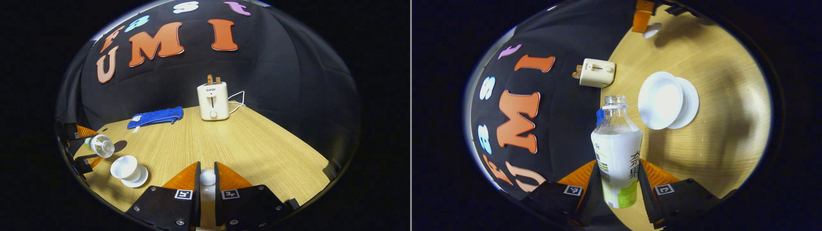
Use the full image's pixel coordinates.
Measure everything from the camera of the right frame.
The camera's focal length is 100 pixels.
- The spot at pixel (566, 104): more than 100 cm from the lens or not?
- Nope
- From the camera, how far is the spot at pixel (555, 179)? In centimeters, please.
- 40.8 cm
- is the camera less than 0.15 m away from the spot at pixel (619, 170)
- Yep
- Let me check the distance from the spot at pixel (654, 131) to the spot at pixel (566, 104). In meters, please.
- 0.508 m
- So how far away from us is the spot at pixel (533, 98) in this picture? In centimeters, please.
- 42.4 cm
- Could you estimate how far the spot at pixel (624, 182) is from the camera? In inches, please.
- 3.9 in
